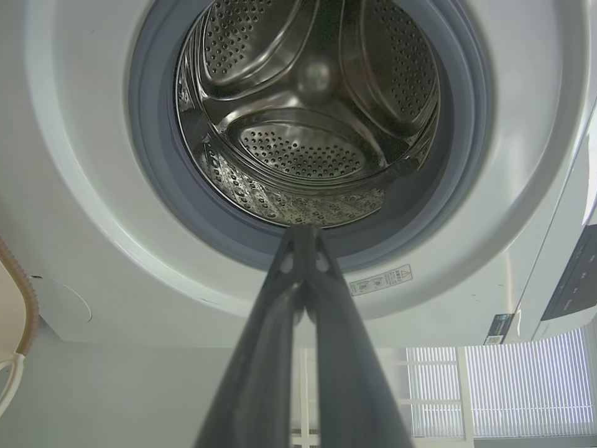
### I want to know how far the drum at pixel x=311, y=125 is from the camera. Round it.
27 in

### ok so pixel x=510, y=162 and pixel x=286, y=18, which one is further away from the camera in this shot
Pixel x=286, y=18

### Looking at this photo, what's the depth of pixel x=326, y=122? Round it.
27 in

